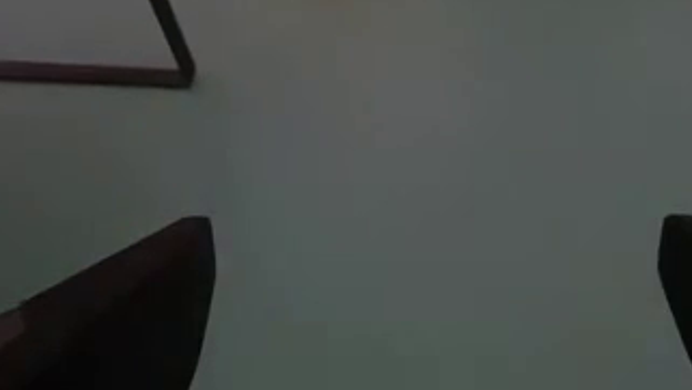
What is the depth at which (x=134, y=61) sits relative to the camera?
12.75 inches

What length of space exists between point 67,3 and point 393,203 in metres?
0.22

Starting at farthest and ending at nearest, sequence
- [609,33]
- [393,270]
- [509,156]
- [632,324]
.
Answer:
1. [609,33]
2. [509,156]
3. [393,270]
4. [632,324]

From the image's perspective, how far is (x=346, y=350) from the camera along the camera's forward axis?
8.89 inches

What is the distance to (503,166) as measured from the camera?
0.26 metres

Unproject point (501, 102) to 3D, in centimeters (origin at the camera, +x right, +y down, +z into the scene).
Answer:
(6.3, -3.8, 27.8)

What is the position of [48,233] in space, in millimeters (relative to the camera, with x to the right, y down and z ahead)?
(-112, 14, 270)

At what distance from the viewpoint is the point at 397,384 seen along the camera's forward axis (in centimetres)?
21.7

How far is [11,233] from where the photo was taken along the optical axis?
272 mm

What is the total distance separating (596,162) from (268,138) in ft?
0.42

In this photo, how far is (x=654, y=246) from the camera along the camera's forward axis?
0.23 meters

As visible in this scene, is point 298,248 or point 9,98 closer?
point 298,248

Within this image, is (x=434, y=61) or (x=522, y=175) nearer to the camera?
(x=522, y=175)

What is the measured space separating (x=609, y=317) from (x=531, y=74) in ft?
0.36

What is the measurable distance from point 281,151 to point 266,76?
45 millimetres

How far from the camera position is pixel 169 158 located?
0.935 ft

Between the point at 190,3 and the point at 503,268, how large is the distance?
0.684ft

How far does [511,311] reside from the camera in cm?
22.6

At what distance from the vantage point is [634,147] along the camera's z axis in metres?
0.26

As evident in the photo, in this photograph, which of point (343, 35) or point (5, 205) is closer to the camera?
point (5, 205)

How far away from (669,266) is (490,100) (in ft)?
0.60

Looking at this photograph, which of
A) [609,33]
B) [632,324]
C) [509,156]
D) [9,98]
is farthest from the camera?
[9,98]

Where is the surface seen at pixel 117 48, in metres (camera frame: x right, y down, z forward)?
(-0.108, -0.070, 0.331)
